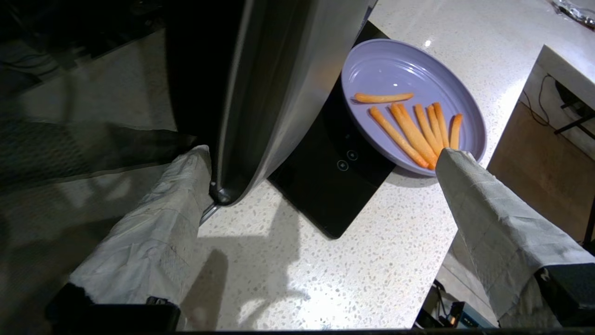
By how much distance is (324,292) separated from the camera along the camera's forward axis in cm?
24.6

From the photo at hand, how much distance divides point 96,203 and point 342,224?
19.7 cm

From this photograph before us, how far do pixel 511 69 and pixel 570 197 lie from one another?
5.343ft

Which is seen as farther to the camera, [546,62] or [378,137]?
[546,62]

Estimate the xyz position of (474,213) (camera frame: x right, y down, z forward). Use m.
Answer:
(0.055, 0.013, 0.092)

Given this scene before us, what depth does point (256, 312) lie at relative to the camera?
22.3 cm

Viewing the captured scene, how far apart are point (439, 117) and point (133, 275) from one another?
0.38m

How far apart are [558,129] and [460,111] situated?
2.01 m

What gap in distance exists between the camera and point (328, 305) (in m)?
0.24

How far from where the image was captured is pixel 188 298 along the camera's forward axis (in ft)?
0.70

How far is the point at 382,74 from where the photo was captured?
379 mm

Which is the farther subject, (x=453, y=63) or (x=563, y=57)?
(x=563, y=57)

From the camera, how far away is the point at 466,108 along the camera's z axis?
38.5 centimetres

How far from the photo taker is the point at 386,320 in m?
0.25

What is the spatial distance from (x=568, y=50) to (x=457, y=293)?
3.050 ft

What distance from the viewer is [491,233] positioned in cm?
8.3

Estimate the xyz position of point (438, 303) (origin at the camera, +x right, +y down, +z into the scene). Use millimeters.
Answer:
(417, 391, 884)

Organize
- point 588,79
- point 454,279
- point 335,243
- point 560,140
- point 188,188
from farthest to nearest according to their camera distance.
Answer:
point 560,140 → point 454,279 → point 588,79 → point 335,243 → point 188,188

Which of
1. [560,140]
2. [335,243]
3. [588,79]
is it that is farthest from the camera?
[560,140]

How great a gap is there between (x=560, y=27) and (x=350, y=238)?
768 mm

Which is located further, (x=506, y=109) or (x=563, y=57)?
(x=563, y=57)

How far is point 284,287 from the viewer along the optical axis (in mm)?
238

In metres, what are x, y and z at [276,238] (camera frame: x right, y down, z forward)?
(-0.017, 0.057, 0.254)
